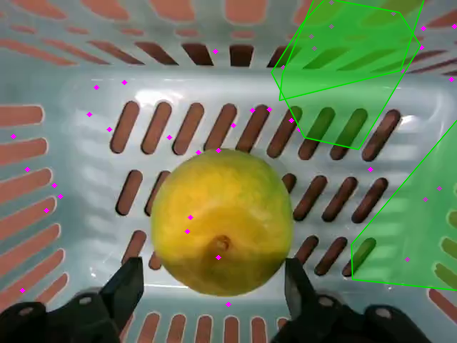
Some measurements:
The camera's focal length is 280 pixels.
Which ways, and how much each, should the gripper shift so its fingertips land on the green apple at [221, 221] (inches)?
0.2 inches right, 1.3 inches up, 0.9 inches back
